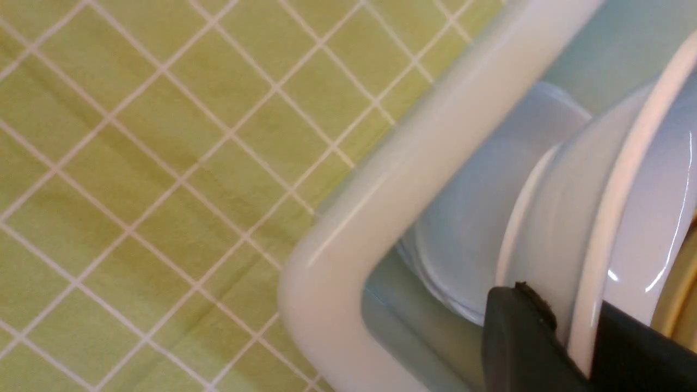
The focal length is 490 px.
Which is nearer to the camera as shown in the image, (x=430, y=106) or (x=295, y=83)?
(x=430, y=106)

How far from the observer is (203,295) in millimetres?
285

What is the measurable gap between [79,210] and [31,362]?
8.4 centimetres

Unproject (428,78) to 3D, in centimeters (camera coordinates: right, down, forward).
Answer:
(5.0, -8.1, 32.1)

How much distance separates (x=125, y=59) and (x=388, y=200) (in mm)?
192

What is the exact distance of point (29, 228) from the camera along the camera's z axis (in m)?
0.258

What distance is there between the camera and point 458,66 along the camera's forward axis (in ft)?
0.546

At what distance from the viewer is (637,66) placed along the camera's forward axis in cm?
36.9

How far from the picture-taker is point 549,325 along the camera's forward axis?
9.9cm

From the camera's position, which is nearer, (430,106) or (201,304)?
(430,106)

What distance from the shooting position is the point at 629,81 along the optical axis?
0.367 metres

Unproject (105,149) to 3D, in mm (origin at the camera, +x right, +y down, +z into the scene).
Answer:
(-133, -28, 268)

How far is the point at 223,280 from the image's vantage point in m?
0.288

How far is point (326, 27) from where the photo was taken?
11.82 inches

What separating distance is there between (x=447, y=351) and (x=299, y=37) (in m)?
0.227

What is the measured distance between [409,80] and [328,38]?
58 millimetres

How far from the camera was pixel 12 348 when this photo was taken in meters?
0.257

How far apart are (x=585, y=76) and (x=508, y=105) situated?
23.3 centimetres

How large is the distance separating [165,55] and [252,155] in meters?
0.072

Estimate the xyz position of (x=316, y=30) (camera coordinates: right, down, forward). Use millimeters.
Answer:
(-21, -104, 299)

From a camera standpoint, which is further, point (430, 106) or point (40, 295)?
point (40, 295)
